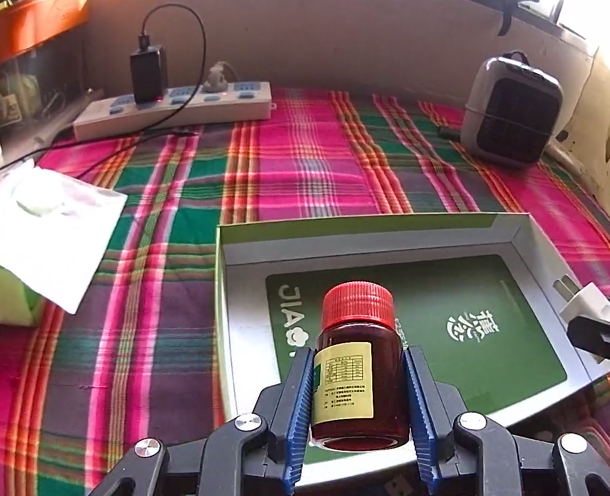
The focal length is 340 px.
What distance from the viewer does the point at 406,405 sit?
0.301ft

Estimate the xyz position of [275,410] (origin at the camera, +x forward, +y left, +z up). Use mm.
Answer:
(83, 9, -43)

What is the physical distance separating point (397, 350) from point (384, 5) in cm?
52.1

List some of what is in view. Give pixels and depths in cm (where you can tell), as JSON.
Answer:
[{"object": "tissue pack", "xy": [21, 248]}, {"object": "charger", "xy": [586, 303], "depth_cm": 13.3}, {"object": "power strip", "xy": [173, 102], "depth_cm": 35.6}, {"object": "brown bottle", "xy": [358, 373], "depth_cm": 9.5}, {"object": "open green-and-grey box", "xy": [241, 314], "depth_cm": 19.7}]

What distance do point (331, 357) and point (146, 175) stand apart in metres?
0.27

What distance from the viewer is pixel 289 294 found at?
209 millimetres

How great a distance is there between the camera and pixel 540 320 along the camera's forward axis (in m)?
0.20

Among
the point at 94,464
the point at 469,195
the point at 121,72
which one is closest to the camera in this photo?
the point at 94,464

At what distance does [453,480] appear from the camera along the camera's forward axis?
0.06 m

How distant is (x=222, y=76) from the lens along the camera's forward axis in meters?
0.39

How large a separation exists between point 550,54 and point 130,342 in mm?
714

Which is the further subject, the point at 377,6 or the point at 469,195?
the point at 377,6

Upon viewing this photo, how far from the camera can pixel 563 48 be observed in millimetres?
404

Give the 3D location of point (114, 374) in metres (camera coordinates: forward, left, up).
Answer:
(0.163, 0.112, -0.069)

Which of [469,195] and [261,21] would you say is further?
[261,21]

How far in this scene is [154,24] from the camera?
0.43 meters

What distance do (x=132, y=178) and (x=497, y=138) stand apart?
1.312ft

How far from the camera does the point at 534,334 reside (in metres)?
0.20
